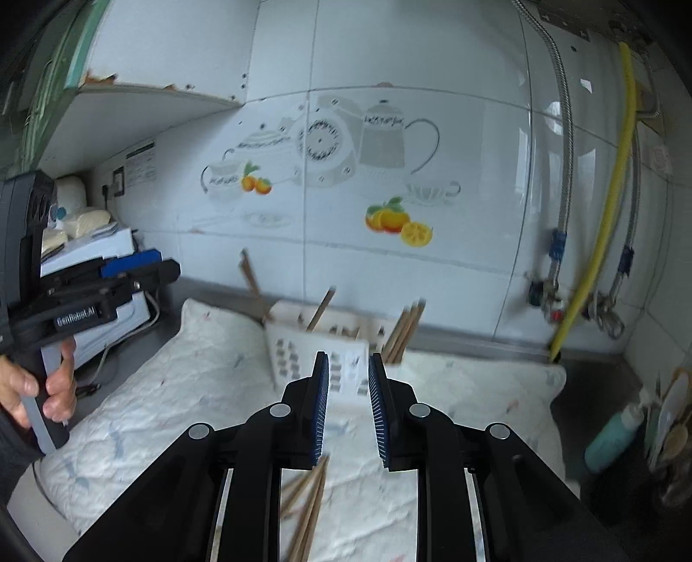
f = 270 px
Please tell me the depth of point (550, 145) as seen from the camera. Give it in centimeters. 24.4
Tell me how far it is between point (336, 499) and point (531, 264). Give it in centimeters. 41.3
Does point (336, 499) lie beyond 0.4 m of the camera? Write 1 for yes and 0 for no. 0
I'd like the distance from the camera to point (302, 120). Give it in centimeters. 34.1
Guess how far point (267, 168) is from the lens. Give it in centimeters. 38.9
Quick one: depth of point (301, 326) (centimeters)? 40.0
